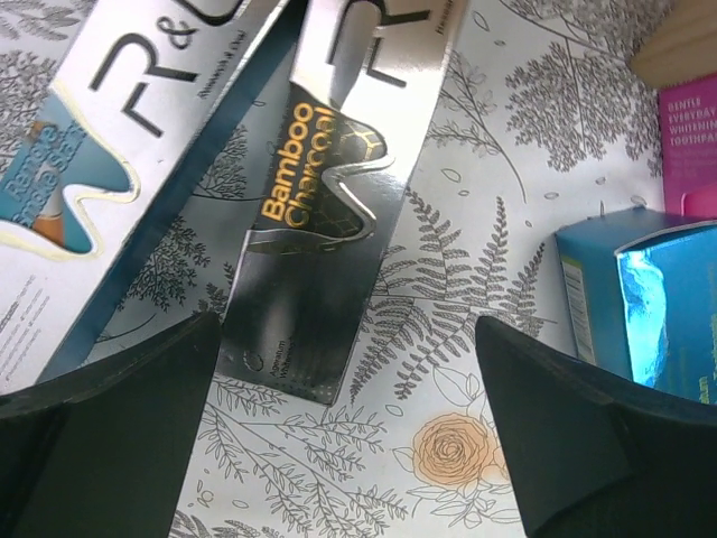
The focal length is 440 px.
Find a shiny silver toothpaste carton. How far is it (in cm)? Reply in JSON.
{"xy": [372, 58], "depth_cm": 13.1}
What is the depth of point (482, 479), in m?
0.213
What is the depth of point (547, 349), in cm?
11.0
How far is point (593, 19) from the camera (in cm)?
17.0
